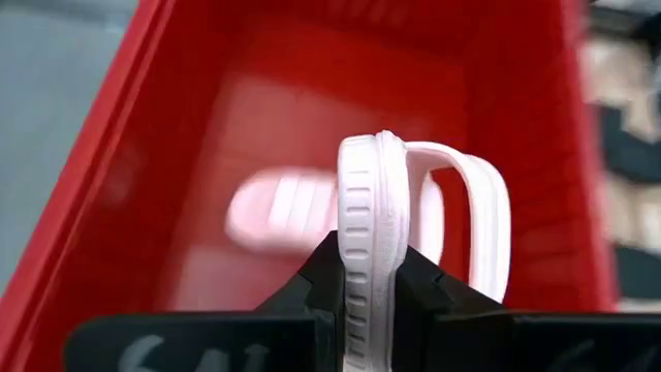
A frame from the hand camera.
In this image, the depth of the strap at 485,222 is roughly 119 mm.
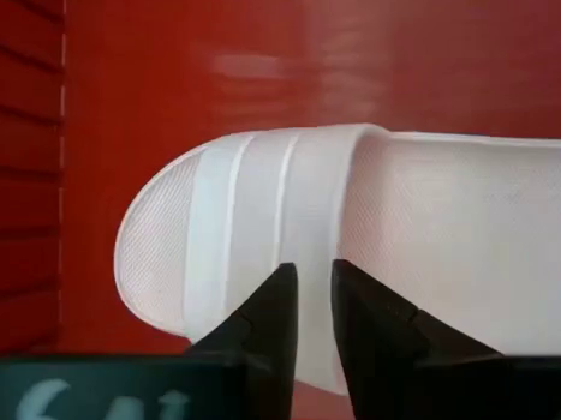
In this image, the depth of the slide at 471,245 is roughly 151 mm.
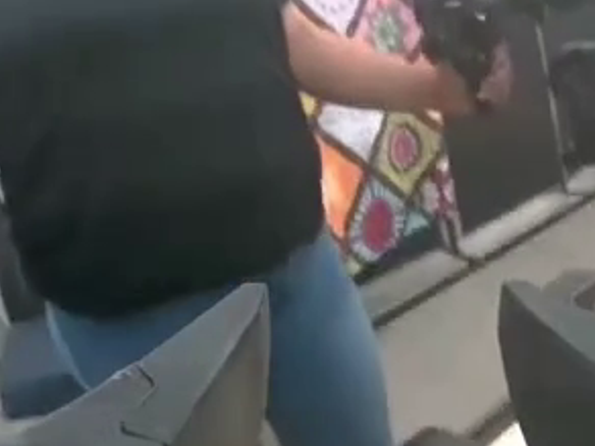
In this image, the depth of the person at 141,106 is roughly 658 mm.
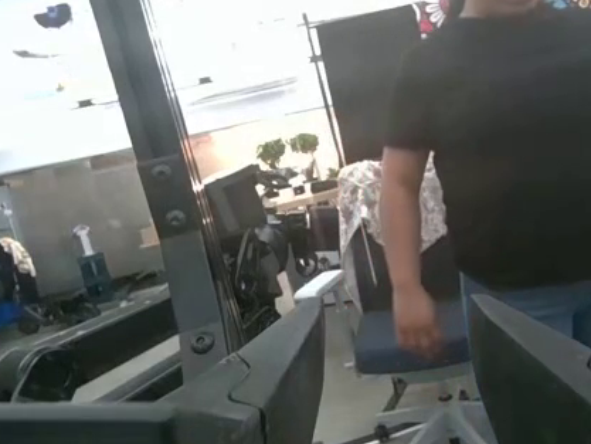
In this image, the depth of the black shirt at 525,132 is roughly 805 mm.
